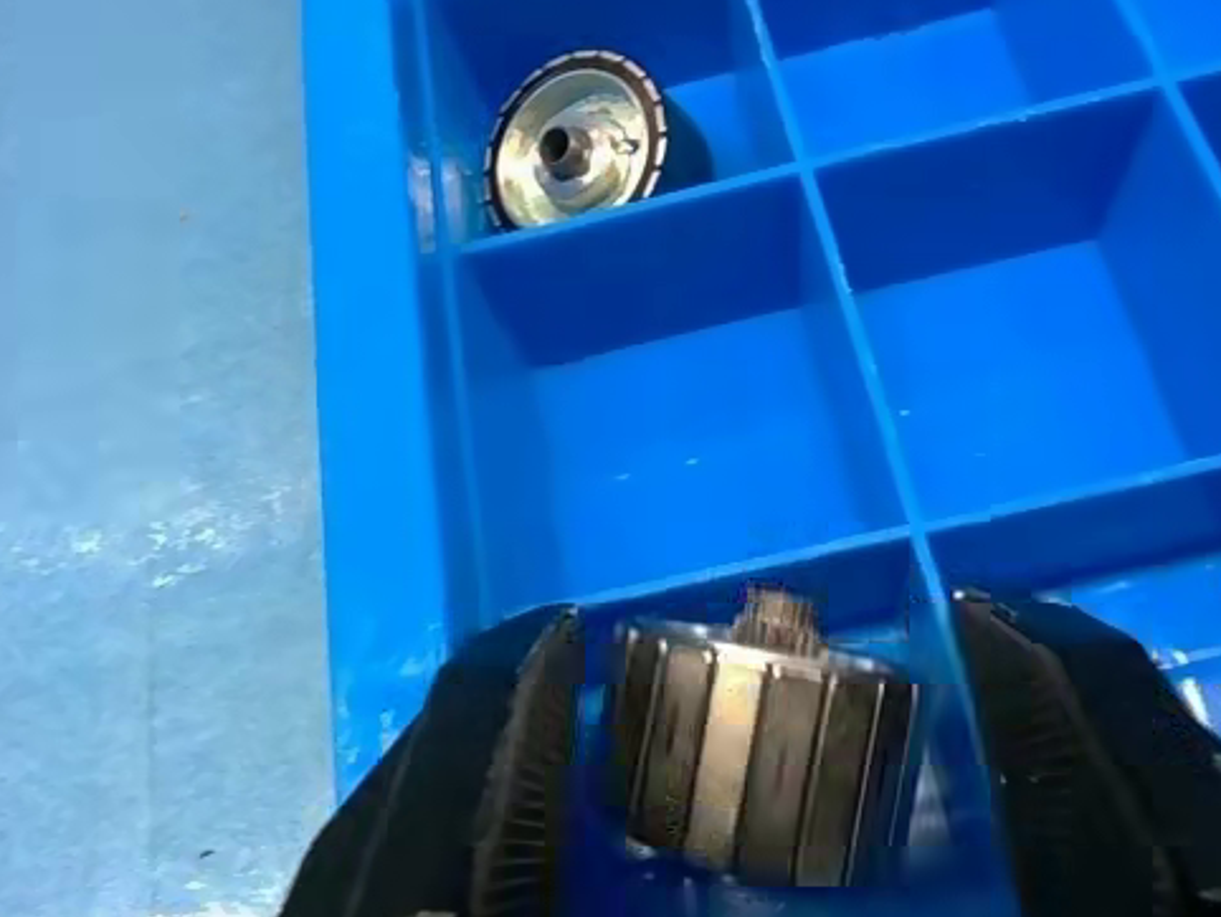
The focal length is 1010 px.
> Quick check: the ribbed roller located at (771, 746) wider than 2 cm?
[A] No
[B] Yes
B
> Depth of the ribbed roller located at (771, 746) from the viewer?
[A] 10 cm
[B] 5 cm
A
